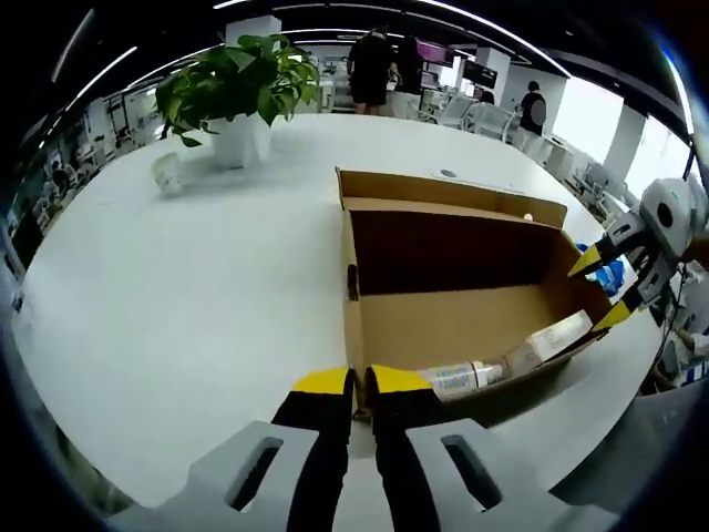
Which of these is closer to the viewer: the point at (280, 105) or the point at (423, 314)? The point at (423, 314).
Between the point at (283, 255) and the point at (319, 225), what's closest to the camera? The point at (283, 255).
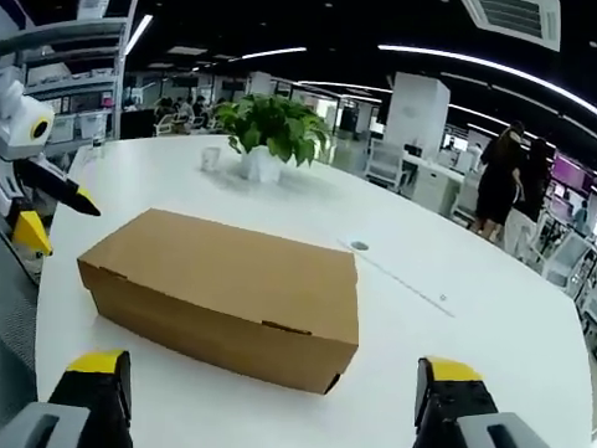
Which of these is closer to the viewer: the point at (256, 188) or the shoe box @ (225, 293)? The shoe box @ (225, 293).
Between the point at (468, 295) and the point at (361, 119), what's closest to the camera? The point at (468, 295).
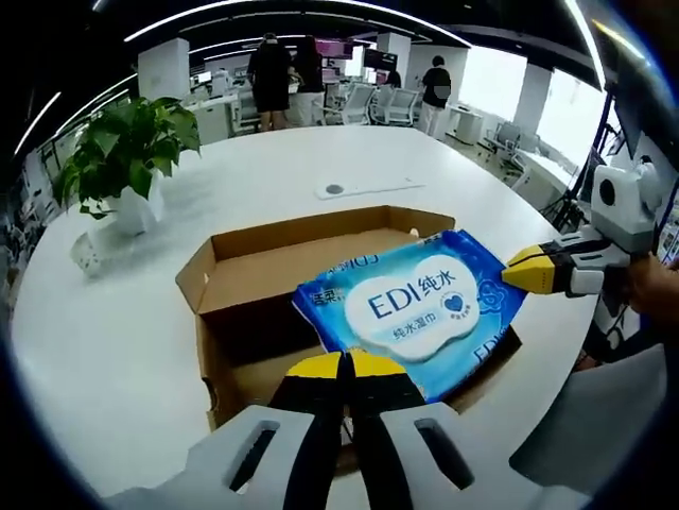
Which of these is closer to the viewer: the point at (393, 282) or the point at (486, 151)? The point at (393, 282).
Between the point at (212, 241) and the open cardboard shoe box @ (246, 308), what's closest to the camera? The open cardboard shoe box @ (246, 308).
